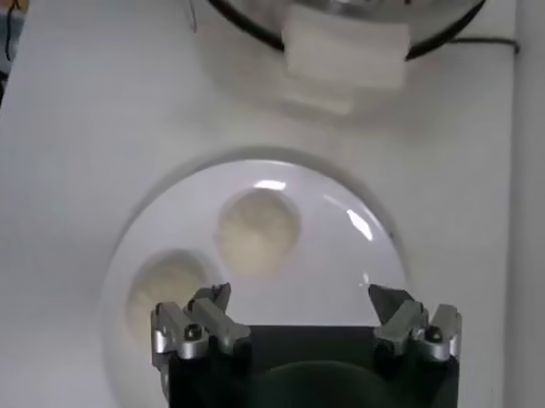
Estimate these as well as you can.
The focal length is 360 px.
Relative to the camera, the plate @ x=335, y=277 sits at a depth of 39.0cm.
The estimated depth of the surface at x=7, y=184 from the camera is 38.2cm.
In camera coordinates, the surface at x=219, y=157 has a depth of 40.6cm.
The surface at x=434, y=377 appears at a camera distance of 13.9cm.
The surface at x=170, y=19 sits 42.7cm from the camera.
